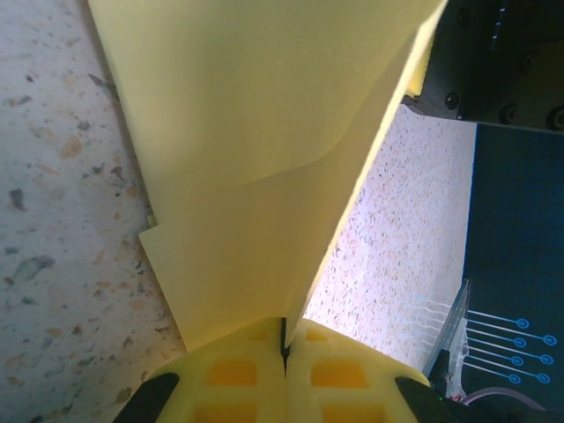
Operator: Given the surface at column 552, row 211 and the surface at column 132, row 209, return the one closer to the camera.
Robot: surface at column 132, row 209
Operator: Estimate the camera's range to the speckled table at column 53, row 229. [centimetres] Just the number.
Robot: 6.1
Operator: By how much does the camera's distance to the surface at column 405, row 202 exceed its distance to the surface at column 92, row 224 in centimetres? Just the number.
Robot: 17.2
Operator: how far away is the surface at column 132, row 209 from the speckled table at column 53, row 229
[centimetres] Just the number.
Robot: 1.6
